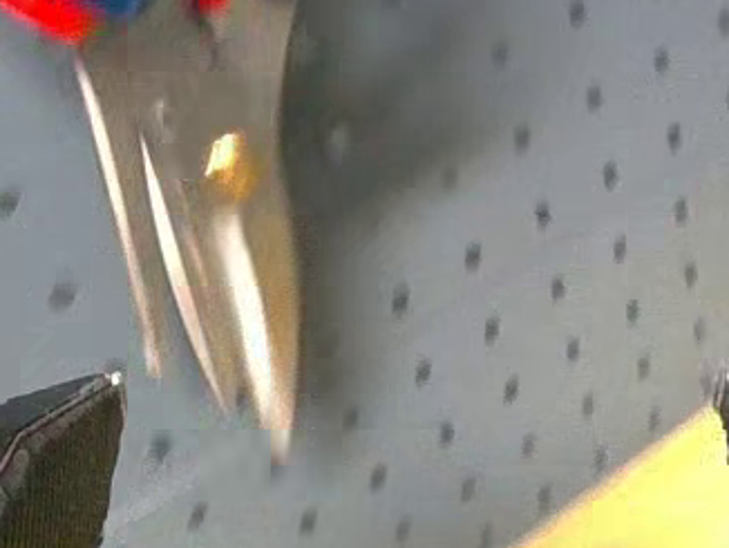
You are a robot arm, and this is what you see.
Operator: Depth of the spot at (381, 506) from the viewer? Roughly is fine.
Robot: About 25 centimeters.
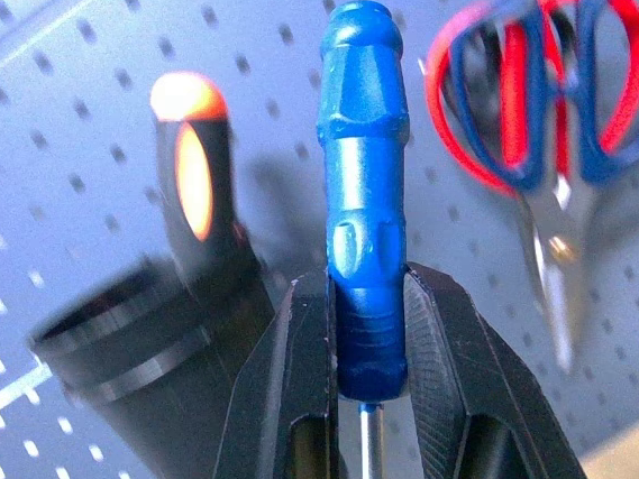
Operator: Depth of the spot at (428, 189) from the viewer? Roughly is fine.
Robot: About 22 centimeters.
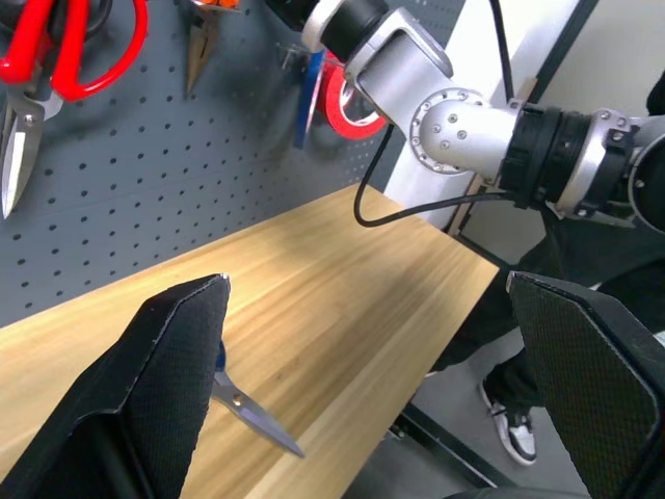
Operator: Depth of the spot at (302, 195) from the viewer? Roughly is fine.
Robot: About 59 centimeters.
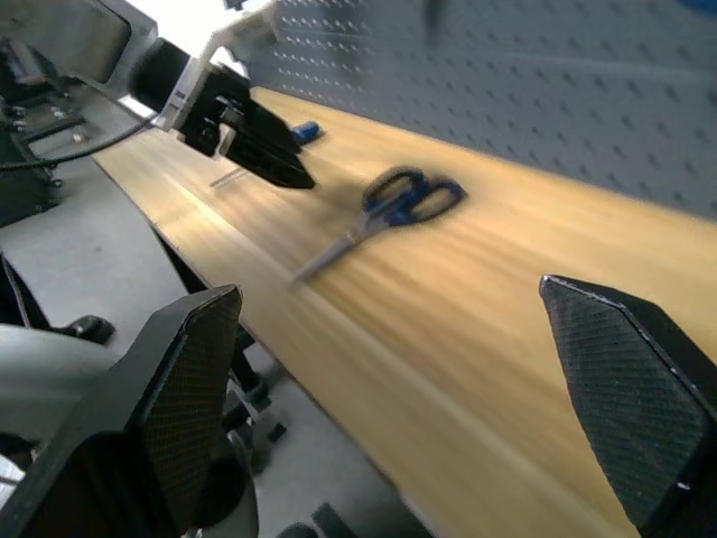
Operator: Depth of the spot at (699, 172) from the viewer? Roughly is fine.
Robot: About 30 centimeters.
